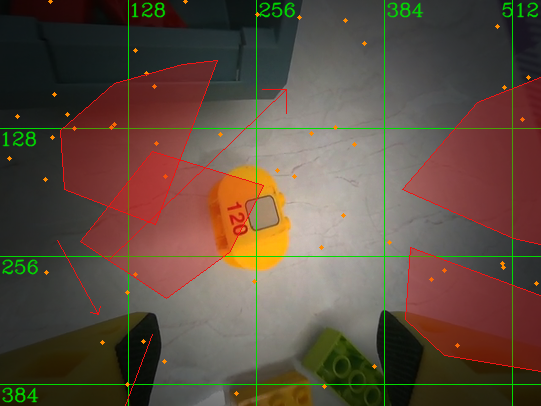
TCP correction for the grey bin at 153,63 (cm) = left 5.7 / up 6.3
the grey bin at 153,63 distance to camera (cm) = 16.5
